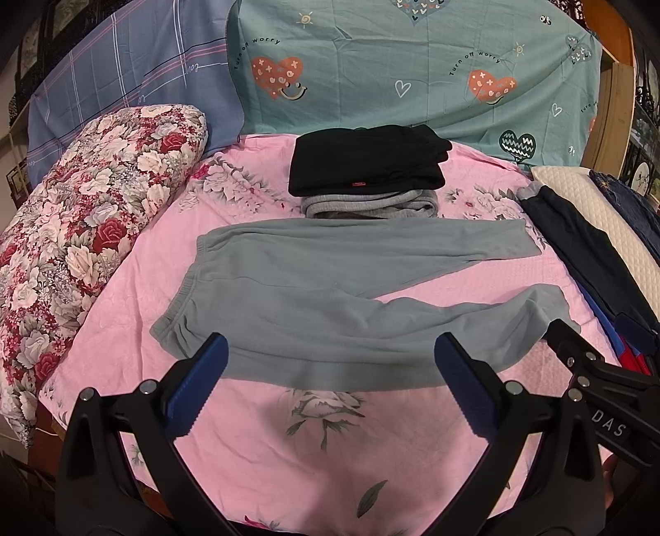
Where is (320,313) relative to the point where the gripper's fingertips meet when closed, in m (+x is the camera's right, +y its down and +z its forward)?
(-0.011, 0.026, 0.166)

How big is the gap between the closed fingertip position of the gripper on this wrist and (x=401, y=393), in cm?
15.0

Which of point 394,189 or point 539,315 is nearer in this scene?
point 539,315

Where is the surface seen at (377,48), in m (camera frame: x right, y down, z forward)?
(0.120, -0.540, 0.464)

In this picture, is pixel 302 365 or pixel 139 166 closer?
pixel 302 365

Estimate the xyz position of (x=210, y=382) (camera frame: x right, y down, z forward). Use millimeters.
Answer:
(-49, 50, 88)

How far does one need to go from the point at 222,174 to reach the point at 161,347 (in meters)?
0.43

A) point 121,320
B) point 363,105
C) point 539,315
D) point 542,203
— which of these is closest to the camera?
point 539,315

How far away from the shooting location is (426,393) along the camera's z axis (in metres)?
0.22

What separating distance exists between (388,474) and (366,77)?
760mm

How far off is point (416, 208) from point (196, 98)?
0.66 m

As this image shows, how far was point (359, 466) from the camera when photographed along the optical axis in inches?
6.50

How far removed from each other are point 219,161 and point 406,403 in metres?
0.65

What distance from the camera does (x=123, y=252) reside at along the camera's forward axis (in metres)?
0.36

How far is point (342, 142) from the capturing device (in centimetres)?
40.9

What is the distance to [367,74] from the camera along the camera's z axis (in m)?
0.52

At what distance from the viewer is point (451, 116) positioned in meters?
0.56

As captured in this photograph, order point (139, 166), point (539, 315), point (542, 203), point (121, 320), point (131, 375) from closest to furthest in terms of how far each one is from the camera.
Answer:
point (131, 375), point (539, 315), point (121, 320), point (139, 166), point (542, 203)

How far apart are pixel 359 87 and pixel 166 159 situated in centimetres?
51.0

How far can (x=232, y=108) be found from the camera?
0.56 m

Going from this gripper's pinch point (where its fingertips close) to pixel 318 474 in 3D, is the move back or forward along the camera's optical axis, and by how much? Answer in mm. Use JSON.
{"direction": "forward", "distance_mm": 29}

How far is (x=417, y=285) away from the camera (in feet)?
1.10

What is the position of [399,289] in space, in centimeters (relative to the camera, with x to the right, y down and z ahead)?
(9.3, 3.7, 33.0)

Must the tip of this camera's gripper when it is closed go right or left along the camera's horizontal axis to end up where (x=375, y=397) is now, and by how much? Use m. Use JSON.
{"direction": "right", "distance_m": 0.044}

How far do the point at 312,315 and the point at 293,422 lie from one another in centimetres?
12.9

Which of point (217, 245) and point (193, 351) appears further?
point (217, 245)

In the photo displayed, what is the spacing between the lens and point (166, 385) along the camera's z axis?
66 mm
